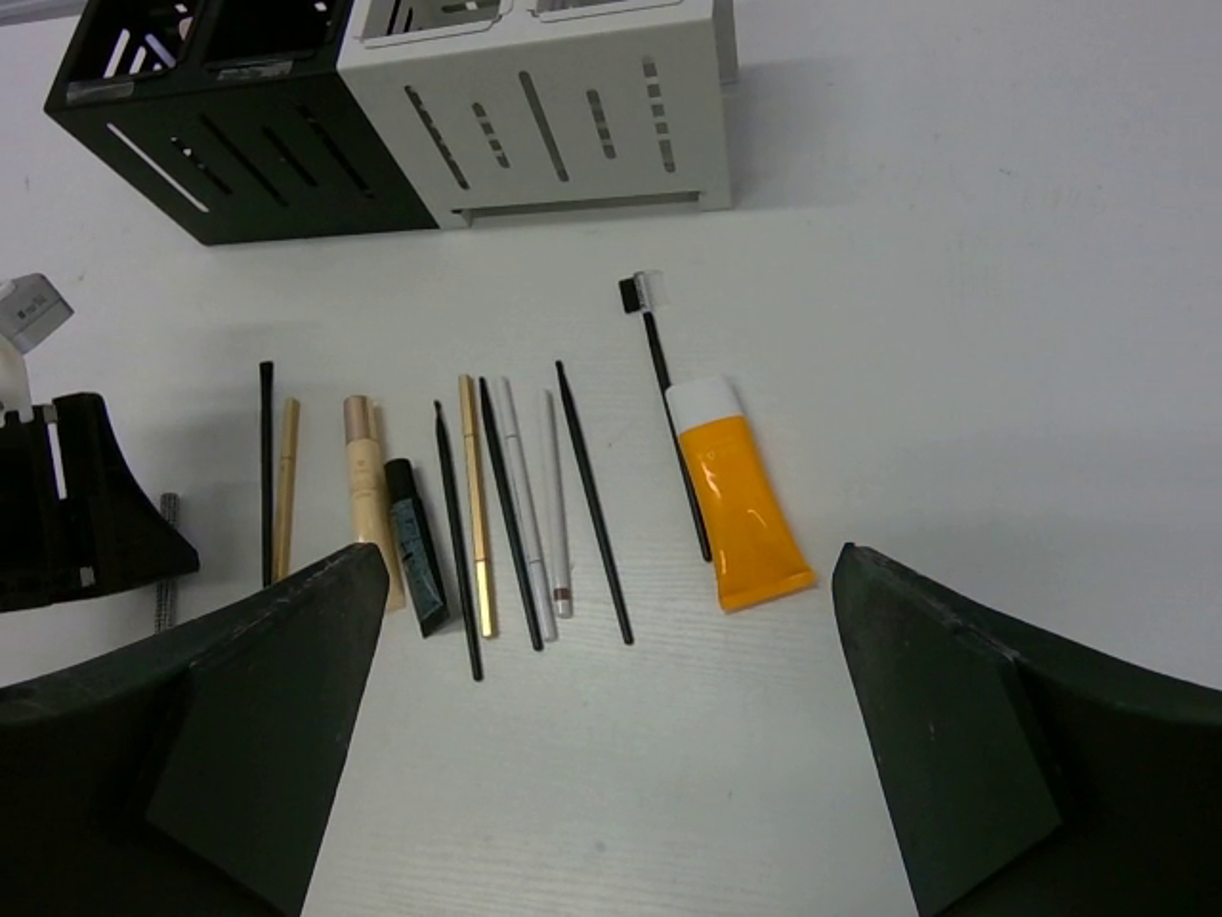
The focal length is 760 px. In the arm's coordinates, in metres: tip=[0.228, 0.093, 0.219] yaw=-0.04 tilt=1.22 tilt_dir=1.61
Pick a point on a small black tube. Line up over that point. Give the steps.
Small black tube: pixel (413, 545)
Spot straight below the gripper: (716, 664)
Gap right in the picture ≈ -0.153 m
Gap up in the picture ≈ 0.062 m
Picture right, in the arm's axes = (cos(yaw), sin(yaw)) = (cos(-0.04), sin(-0.04)) = (0.999, -0.040)
Picture up, in the arm's axes = (-sin(yaw), cos(yaw)) = (0.040, 0.999)
Move = gap right × picture right + gap up × picture up = -0.153 × (0.999, -0.040) + 0.062 × (0.040, 0.999) = (-0.150, 0.068) m
Goal = tip + move = (0.228, 0.093) + (-0.150, 0.068) = (0.078, 0.161) m
Length of the move = √((-0.150)² + 0.068²) = 0.165 m
Already lined up (within 0.02 m)? 0.165 ≥ 0.02, so no
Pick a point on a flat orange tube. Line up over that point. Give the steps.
Flat orange tube: pixel (741, 507)
Spot straight below the gripper: (716, 664)
Gap right in the picture ≈ 0.017 m
Gap up in the picture ≈ 0.071 m
Picture right, in the arm's axes = (cos(yaw), sin(yaw)) = (cos(-0.04), sin(-0.04)) = (0.999, -0.040)
Picture up, in the arm's axes = (-sin(yaw), cos(yaw)) = (0.040, 0.999)
Move = gap right × picture right + gap up × picture up = 0.017 × (0.999, -0.040) + 0.071 × (0.040, 0.999) = (0.020, 0.070) m
Goal = tip + move = (0.228, 0.093) + (0.020, 0.070) = (0.248, 0.163) m
Length of the move = √(0.020² + 0.070²) = 0.073 m
Already lined up (within 0.02 m)? 0.073 ≥ 0.02, so no
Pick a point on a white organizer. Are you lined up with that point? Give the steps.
White organizer: pixel (554, 115)
Spot straight below the gripper: (716, 664)
Gap right in the picture ≈ -0.060 m
Gap up in the picture ≈ 0.267 m
Picture right, in the arm's axes = (cos(yaw), sin(yaw)) = (cos(-0.04), sin(-0.04)) = (0.999, -0.040)
Picture up, in the arm's axes = (-sin(yaw), cos(yaw)) = (0.040, 0.999)
Move = gap right × picture right + gap up × picture up = -0.060 × (0.999, -0.040) + 0.267 × (0.040, 0.999) = (-0.049, 0.269) m
Goal = tip + move = (0.228, 0.093) + (-0.049, 0.269) = (0.179, 0.362) m
Length of the move = √((-0.049)² + 0.269²) = 0.273 m
Lined up (within 0.02 m)? 0.273 ≥ 0.02, so no
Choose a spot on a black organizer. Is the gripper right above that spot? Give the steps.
Black organizer: pixel (249, 163)
Spot straight below the gripper: (716, 664)
Gap right in the picture ≈ -0.253 m
Gap up in the picture ≈ 0.286 m
Picture right, in the arm's axes = (cos(yaw), sin(yaw)) = (cos(-0.04), sin(-0.04)) = (0.999, -0.040)
Picture up, in the arm's axes = (-sin(yaw), cos(yaw)) = (0.040, 0.999)
Move = gap right × picture right + gap up × picture up = -0.253 × (0.999, -0.040) + 0.286 × (0.040, 0.999) = (-0.241, 0.296) m
Goal = tip + move = (0.228, 0.093) + (-0.241, 0.296) = (-0.013, 0.389) m
Length of the move = √((-0.241)² + 0.296²) = 0.382 m
Lined up (within 0.02 m)? 0.382 ≥ 0.02, so no
